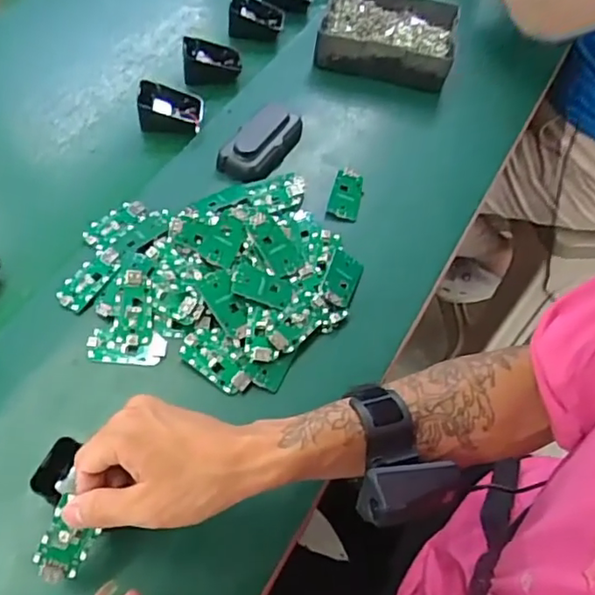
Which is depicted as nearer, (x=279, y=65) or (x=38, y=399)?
(x=38, y=399)

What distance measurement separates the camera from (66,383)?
18.53 inches

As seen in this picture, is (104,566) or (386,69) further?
(386,69)

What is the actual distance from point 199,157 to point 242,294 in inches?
8.54

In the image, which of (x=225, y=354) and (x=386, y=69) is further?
(x=386, y=69)

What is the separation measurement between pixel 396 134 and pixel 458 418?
0.420 m

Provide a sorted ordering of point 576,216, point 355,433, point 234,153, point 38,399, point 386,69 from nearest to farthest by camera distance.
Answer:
point 355,433 < point 38,399 < point 234,153 < point 386,69 < point 576,216

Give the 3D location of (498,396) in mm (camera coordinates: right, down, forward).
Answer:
(138, 69, 411)

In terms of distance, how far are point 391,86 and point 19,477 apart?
0.603 meters

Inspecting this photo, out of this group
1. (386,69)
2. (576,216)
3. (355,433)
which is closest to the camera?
(355,433)

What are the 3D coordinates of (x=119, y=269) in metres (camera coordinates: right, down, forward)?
(-0.157, -0.025, 0.512)

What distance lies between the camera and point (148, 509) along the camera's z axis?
1.092 ft

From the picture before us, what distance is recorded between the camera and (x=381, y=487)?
356mm

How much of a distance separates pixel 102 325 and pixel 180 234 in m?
0.106

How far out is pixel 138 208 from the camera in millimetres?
566

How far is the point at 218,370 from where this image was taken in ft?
1.589

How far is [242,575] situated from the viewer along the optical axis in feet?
1.362

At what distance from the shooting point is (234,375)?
1.583 feet

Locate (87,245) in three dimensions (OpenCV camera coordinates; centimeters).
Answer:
(-19.7, -4.9, 54.3)

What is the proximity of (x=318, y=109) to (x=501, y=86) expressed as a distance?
24.2cm

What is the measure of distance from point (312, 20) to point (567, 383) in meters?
0.599

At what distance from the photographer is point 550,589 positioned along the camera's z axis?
1.080 feet

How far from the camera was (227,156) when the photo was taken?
1.977 feet
